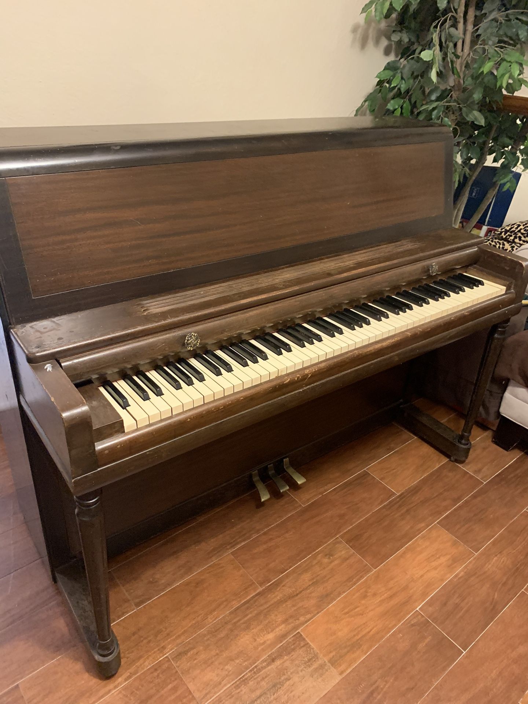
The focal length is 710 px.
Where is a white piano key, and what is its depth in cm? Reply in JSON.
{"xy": [120, 410], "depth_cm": 165.9}
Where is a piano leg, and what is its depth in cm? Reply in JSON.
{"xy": [96, 583], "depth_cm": 179.8}
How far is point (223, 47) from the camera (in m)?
2.713
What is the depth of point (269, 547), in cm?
241.6
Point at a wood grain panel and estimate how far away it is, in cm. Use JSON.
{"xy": [212, 209], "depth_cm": 197.1}
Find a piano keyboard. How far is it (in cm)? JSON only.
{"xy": [287, 350], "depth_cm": 193.8}
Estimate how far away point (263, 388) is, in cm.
182.5
